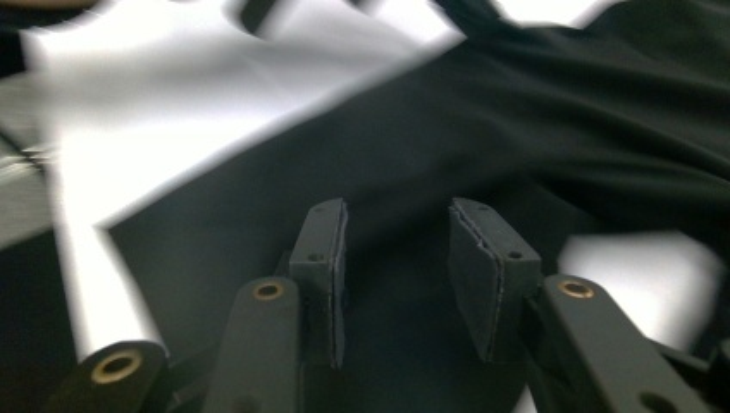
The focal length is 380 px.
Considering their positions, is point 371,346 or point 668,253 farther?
point 668,253

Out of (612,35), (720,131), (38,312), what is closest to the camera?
(38,312)

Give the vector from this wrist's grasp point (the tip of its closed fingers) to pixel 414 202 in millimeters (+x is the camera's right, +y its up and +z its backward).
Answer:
(14, 8, -58)

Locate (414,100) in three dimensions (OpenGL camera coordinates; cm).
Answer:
(2.8, 6.0, -21.1)

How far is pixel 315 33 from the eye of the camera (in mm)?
252

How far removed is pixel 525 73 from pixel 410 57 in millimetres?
70

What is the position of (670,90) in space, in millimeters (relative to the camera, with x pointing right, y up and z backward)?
(170, 64, -206)

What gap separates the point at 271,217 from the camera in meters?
0.169

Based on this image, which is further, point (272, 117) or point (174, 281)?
point (272, 117)

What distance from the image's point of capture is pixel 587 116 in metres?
0.195

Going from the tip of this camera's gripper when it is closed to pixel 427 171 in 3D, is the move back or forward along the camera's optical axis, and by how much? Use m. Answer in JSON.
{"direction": "forward", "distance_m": 0.069}

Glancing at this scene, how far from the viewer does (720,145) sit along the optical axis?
18.8 cm

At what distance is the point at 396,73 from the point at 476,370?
0.563ft

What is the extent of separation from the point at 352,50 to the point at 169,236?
15.8 cm

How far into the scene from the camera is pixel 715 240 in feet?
0.526

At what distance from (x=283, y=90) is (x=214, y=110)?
0.040m

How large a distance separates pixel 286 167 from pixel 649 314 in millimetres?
165

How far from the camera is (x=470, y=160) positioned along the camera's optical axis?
7.21 inches

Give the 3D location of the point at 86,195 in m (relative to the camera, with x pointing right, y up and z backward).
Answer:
(-0.130, 0.005, -0.174)

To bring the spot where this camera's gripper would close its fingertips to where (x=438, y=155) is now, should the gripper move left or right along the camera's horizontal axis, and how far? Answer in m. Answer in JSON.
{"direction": "right", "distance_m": 0.028}

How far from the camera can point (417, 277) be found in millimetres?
150

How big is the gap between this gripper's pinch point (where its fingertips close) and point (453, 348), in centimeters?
4.8

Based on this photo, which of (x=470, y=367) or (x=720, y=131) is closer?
(x=470, y=367)

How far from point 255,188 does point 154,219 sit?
0.152ft

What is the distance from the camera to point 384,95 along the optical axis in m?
0.214

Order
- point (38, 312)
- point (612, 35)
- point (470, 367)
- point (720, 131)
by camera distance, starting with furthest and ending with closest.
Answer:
point (612, 35) → point (720, 131) → point (38, 312) → point (470, 367)

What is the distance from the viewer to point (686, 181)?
170mm
